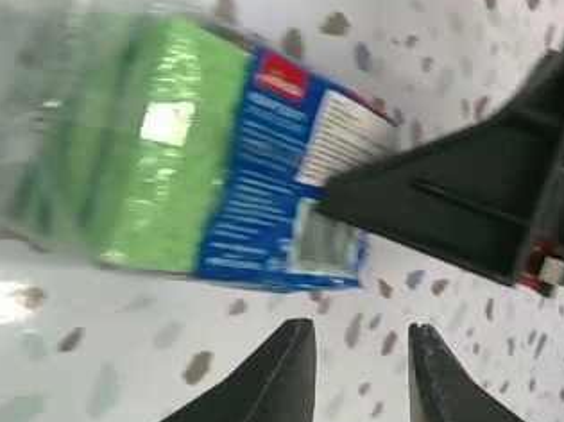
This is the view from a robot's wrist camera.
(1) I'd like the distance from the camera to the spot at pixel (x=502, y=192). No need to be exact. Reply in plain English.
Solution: It's 25 centimetres away.
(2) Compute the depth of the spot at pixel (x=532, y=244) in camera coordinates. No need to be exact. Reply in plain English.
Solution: That's 24 centimetres.
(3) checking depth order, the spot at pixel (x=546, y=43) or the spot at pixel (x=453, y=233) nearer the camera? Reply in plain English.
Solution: Should be the spot at pixel (x=453, y=233).
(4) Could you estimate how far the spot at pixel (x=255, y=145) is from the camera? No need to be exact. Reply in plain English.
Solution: Somewhere near 23 centimetres.
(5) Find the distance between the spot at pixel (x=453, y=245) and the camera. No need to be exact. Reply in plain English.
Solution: Roughly 26 centimetres from the viewpoint.
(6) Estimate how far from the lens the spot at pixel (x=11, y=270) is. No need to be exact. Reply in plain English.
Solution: Looks like 25 centimetres.
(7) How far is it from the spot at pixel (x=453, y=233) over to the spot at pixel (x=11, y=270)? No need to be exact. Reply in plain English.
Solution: roughly 15 centimetres
